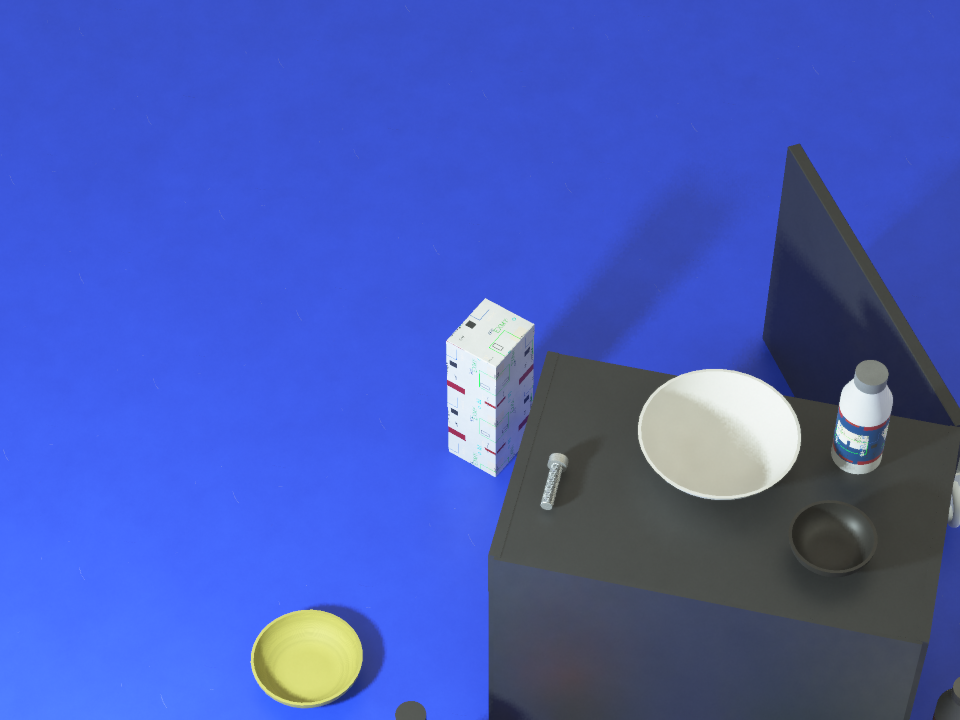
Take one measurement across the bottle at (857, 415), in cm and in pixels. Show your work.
Real span ≈ 4.7 cm
Edge pixels: (838, 412), (888, 422)
Span in the image = √((888 - 838)² + (422 - 412)²) = 51 px
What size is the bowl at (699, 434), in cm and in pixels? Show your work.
Real span ≈ 15.2 cm
Edge pixels: (638, 434), (800, 434)
Span in the image = 800 - 638 = 162 px
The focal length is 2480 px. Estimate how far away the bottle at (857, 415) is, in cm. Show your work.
Depth = focal length · real span / span in the image = 2480 · 4.7 / 51 = 228.5 cm
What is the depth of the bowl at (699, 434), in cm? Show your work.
Depth = focal length · real span / span in the image = 2480 · 15.2 / 162 = 232.7 cm
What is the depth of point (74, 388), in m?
2.823
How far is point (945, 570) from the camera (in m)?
2.662
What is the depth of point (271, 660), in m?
2.585
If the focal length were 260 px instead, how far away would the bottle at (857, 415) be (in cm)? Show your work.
Depth = focal length · real span / span in the image = 260 · 4.7 / 51 = 24.0 cm
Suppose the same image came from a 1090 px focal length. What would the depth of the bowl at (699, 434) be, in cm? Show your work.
Depth = focal length · real span / span in the image = 1090 · 15.2 / 162 = 102.3 cm
